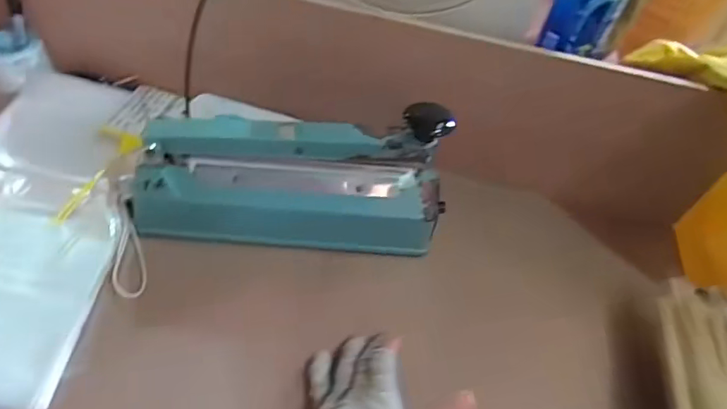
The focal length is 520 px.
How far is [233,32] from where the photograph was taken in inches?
26.02

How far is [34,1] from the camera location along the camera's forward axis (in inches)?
22.83

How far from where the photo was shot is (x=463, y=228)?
59.8 centimetres

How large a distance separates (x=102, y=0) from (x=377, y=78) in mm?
348

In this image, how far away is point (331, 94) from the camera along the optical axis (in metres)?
0.67

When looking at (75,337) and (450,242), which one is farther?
(450,242)

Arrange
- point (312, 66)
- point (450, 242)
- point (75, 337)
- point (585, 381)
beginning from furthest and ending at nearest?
point (312, 66)
point (450, 242)
point (585, 381)
point (75, 337)

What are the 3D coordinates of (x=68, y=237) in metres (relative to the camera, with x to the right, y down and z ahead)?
(-0.296, 0.033, 0.489)

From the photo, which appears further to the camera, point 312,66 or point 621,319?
point 312,66

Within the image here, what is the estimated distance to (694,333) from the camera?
475 mm

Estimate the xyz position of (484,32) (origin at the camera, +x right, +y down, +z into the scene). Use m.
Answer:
(0.128, -0.187, 0.575)

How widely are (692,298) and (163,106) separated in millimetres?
590

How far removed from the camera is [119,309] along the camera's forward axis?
0.46 m

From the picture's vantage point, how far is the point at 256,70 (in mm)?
674

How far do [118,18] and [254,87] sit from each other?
18.4cm

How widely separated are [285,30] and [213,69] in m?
0.11

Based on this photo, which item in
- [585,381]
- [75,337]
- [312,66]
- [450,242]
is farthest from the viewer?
[312,66]

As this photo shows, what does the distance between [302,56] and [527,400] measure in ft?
1.58

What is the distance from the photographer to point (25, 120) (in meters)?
0.57

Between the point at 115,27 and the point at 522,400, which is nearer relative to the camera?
the point at 522,400

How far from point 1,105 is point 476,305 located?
606 millimetres

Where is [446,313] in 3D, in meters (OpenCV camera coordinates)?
(0.091, 0.124, 0.603)

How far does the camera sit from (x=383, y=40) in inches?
25.49
